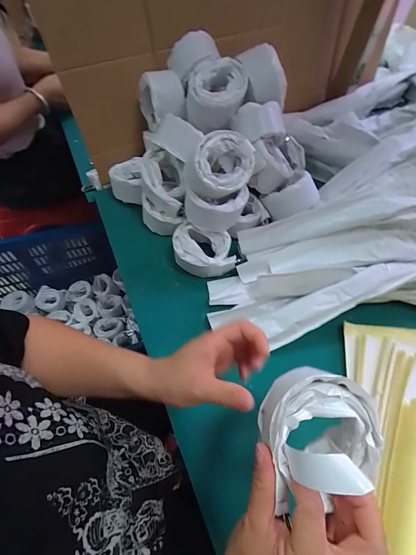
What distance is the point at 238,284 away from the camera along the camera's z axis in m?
0.45

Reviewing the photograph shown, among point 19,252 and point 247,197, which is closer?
point 247,197

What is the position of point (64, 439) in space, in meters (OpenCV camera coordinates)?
(-0.117, 0.132, 0.227)

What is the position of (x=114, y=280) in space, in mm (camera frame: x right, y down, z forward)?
(-393, 14, 1164)

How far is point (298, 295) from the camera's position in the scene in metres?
0.42

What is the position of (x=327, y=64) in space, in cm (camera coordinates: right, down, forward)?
(27.0, -47.9, 62.5)

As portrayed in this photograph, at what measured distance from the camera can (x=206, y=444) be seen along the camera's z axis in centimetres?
34.1

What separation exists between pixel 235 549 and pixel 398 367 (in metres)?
0.33

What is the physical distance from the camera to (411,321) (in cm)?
45.5

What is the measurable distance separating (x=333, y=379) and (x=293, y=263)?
0.790 ft

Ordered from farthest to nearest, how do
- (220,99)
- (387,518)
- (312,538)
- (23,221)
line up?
(23,221) → (220,99) → (387,518) → (312,538)

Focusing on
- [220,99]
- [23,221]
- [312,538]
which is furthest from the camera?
[23,221]

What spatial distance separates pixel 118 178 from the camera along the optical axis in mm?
521

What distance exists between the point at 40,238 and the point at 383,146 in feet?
3.25

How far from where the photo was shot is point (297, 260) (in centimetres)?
44.0

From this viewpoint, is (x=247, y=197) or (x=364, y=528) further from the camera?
(x=247, y=197)

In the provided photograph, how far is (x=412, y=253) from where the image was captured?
426mm

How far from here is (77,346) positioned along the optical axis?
0.31m

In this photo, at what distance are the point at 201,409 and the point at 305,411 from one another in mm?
172

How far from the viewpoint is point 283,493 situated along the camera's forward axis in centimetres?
20.7

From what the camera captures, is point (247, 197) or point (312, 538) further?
point (247, 197)

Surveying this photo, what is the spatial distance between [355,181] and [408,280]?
0.18 metres

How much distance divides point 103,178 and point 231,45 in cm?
37.6
